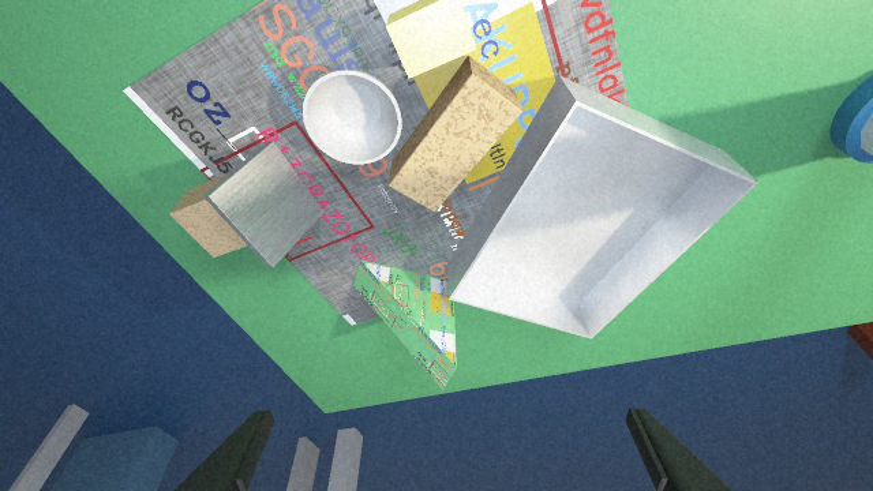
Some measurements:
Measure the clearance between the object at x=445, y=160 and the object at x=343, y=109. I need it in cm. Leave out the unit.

1.3

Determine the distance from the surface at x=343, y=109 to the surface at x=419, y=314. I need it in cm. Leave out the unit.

22.2

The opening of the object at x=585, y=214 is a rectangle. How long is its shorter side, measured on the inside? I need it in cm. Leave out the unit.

18.0

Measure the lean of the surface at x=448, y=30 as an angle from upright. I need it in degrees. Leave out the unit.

90

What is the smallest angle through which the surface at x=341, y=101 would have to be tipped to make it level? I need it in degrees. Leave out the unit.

1

